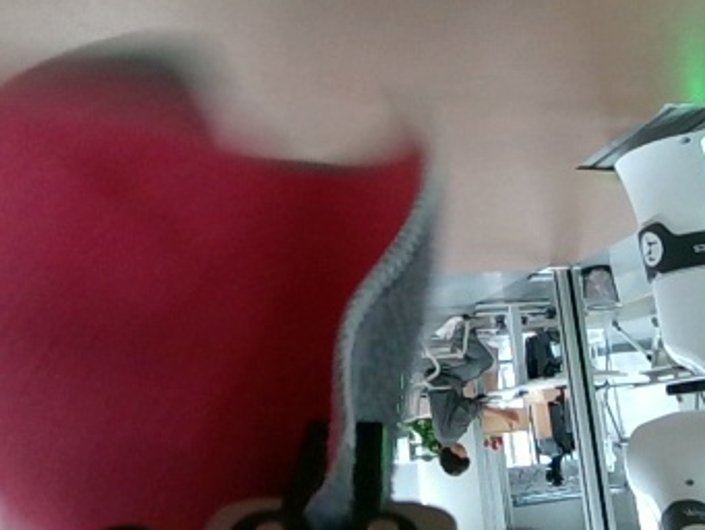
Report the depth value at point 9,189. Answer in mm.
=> I'd say 172 millimeters.
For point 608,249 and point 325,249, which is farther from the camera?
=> My answer is point 608,249.
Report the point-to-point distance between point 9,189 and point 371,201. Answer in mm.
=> approx 76 millimeters
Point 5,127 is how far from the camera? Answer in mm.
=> The depth is 182 millimeters.
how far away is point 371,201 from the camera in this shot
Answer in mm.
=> Roughly 172 millimeters.
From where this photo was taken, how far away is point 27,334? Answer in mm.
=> 164 millimeters from the camera.
